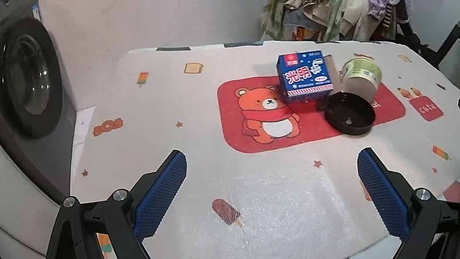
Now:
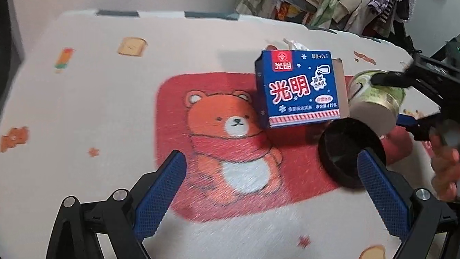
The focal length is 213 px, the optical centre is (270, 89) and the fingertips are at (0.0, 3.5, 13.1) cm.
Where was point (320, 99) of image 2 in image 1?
[318, 79]
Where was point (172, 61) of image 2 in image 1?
[222, 73]
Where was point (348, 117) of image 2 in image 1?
[343, 92]
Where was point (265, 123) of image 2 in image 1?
[286, 97]
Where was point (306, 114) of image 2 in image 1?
[310, 88]
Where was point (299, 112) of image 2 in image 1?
[305, 87]
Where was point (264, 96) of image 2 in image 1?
[283, 82]
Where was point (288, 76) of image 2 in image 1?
[296, 67]
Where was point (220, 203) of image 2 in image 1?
[263, 142]
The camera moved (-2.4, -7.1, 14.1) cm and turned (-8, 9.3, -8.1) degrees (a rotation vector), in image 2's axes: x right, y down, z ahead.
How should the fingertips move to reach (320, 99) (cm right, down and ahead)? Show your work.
Match in image 1: (318, 79)
Lens distortion: small
Corrected for the turn = (318, 79) rotated by (8, -9.3, 8.1) degrees = (286, 54)
Disparity in y = 54 − 99 = -45 px
Pixels from centre = 54 − 89 = -35 px
Depth = (focal length × move down − pixels from centre × move ahead) ÷ disparity = (213 × (-7.1) − (-35) × 14.1) ÷ (-45) = (-1512.3 − (-493.5)) ÷ (-45) = -1018.8 ÷ (-45) = 22.6 cm
Right of the camera ≈ 5.5 cm
Down from the camera ≈ 1.1 cm
From the fingertips = (right, down, depth) − fingertips = (5.5, 1.1, 22.6) − (0.0, 3.5, 13.1) = (5.5, -2.4, 9.5) cm
Between the fingers? no
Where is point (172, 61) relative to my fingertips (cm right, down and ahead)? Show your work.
Match in image 1: (222, 73)
Lens distortion: too large to triangulate
Estimated depth ≈ 26.5 cm
Right of the camera ≈ -13.3 cm
Down from the camera ≈ -3.8 cm
From the fingertips = (right, down, depth) − fingertips = (-13.3, -3.8, 26.5) − (0.0, 3.5, 13.1) = (-13.3, -7.3, 13.4) cm
Between the fingers? no
